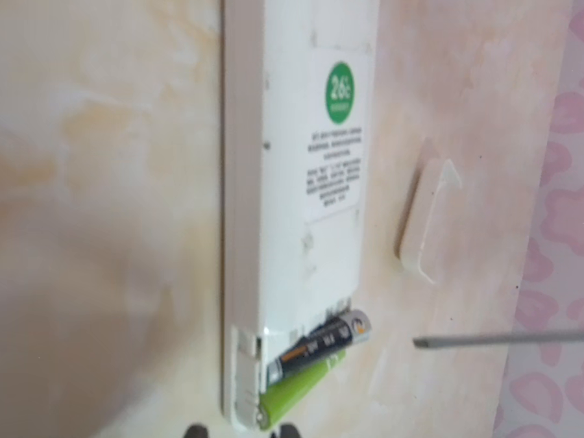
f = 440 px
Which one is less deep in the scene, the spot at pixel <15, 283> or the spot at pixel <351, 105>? The spot at pixel <15, 283>.
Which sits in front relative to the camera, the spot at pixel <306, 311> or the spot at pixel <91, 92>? The spot at pixel <91, 92>.
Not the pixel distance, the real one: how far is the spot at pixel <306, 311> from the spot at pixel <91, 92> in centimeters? 7.9 centimeters.
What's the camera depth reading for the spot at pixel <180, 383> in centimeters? 11.2 centimeters.
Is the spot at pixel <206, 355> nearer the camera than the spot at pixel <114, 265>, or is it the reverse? The spot at pixel <114, 265>.
